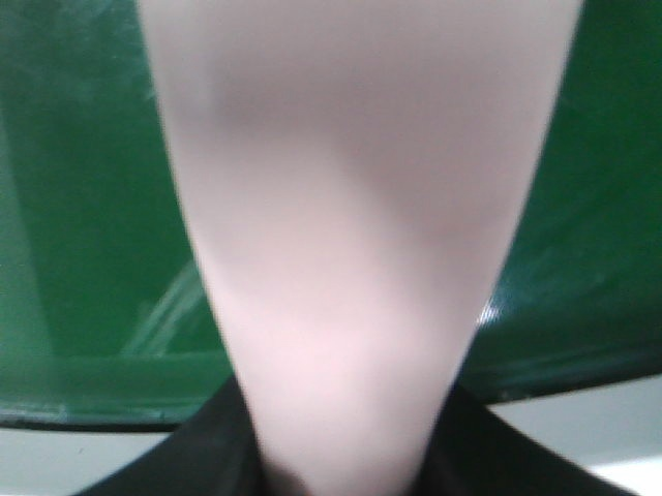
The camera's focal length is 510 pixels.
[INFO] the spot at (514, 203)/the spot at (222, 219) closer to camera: the spot at (222, 219)
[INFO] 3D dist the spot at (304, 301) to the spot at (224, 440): 1 inch
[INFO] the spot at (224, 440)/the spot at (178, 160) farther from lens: the spot at (178, 160)
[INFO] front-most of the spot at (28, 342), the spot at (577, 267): the spot at (577, 267)
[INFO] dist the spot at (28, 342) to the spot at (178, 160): 5 inches
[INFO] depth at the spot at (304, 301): 3 inches
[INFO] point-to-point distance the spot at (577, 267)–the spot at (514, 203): 3 inches
